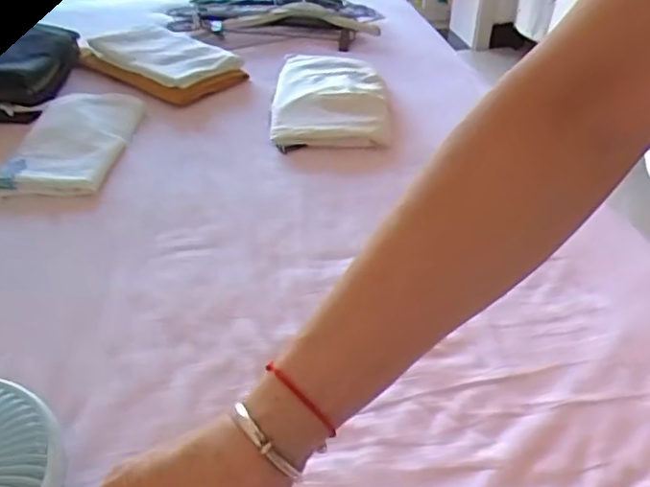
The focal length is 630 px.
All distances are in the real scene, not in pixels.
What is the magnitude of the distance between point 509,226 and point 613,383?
1.122 ft

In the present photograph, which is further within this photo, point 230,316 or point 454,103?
point 454,103

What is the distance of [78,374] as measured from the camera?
22.14 inches

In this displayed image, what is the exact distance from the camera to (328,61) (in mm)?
1074

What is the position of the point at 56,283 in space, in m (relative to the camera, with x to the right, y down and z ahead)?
(-0.273, 0.040, 0.638)

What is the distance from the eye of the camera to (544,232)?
310 millimetres

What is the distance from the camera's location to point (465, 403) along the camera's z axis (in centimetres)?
54.9

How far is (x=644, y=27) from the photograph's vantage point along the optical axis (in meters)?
0.251

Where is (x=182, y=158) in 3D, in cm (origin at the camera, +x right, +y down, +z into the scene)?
(-19.5, -11.7, 86.2)

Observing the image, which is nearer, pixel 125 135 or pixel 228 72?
pixel 125 135

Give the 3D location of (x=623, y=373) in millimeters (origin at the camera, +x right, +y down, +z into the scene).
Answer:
(274, 119, 577)

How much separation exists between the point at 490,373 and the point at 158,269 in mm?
362

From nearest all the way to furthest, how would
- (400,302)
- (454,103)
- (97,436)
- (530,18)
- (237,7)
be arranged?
(400,302)
(97,436)
(454,103)
(237,7)
(530,18)

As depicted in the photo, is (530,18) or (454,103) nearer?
(454,103)

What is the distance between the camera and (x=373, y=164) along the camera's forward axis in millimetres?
923

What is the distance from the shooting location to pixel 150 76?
1017 millimetres

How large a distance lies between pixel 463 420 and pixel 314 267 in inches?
9.35

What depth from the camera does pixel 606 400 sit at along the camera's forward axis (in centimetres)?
55.3

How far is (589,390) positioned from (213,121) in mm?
670

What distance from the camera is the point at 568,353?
59.8 cm

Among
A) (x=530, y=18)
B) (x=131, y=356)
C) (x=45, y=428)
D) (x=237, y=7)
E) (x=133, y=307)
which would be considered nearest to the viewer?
(x=45, y=428)

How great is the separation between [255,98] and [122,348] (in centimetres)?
58.4

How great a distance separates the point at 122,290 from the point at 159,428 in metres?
0.185
